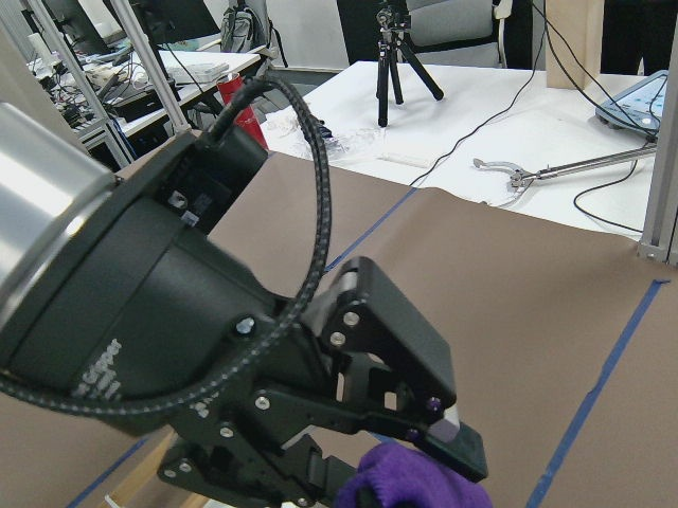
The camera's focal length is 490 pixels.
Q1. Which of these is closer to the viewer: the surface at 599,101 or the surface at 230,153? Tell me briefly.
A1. The surface at 230,153.

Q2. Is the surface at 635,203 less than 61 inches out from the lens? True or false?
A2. true

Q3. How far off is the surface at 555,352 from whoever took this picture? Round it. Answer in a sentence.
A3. The camera is 22 inches from the surface at 555,352.

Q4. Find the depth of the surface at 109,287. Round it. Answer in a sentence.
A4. The depth is 7 inches.

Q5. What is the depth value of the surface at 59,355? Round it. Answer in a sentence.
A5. That's 7 inches.

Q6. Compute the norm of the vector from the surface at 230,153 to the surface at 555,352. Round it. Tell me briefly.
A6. approx 18 inches

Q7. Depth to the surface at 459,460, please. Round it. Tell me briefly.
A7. Roughly 8 inches.

